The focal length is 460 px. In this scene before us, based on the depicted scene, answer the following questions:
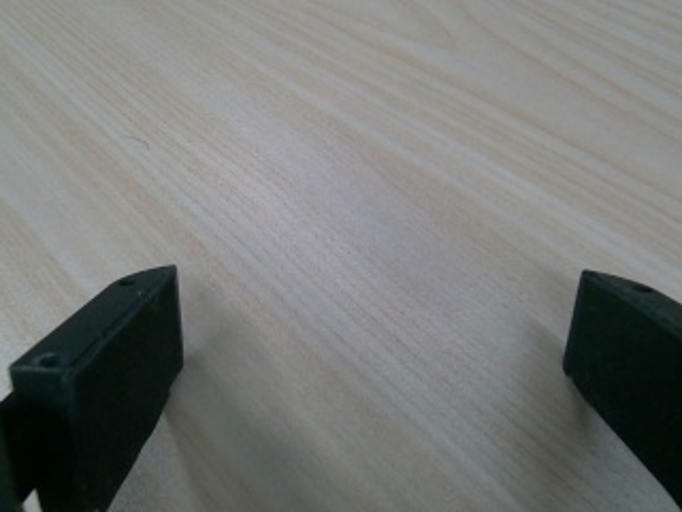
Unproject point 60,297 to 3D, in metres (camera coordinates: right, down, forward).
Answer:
(-0.066, 0.010, 0.107)

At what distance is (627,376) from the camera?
0.238 feet

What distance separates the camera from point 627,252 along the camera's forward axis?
0.117 meters

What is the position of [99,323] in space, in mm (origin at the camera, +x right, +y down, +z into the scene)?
(-34, 10, 64)

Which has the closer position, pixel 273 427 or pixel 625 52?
pixel 273 427

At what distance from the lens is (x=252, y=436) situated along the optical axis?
94 mm

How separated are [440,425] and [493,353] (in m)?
0.020

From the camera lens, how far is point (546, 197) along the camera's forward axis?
125 millimetres

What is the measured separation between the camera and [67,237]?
0.115 metres

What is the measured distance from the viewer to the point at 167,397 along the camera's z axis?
0.088 m

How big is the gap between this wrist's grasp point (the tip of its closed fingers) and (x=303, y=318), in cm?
1.7

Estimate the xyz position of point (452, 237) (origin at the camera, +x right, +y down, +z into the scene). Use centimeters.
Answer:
(2.8, -0.5, 11.8)

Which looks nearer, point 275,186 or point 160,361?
point 160,361

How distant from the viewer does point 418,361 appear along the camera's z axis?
0.103 meters

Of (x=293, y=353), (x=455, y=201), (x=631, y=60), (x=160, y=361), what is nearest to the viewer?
(x=160, y=361)

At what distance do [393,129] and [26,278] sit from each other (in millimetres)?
103

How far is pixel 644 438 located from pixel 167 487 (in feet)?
0.274

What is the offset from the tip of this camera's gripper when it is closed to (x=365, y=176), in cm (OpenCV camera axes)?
(0.1, -2.8, 1.4)

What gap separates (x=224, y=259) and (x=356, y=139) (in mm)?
51

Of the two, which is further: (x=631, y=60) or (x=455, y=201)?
(x=631, y=60)

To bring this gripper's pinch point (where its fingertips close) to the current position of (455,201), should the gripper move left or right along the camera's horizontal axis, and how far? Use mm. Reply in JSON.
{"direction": "right", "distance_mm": 24}

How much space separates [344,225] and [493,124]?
56mm

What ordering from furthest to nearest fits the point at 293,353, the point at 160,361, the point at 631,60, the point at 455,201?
1. the point at 631,60
2. the point at 455,201
3. the point at 293,353
4. the point at 160,361

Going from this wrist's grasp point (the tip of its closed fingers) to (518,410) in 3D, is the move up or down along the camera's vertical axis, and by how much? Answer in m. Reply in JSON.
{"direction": "down", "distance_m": 0.026}

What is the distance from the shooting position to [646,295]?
74 millimetres

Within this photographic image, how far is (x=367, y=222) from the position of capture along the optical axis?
0.392 feet

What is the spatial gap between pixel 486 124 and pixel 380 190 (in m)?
0.040
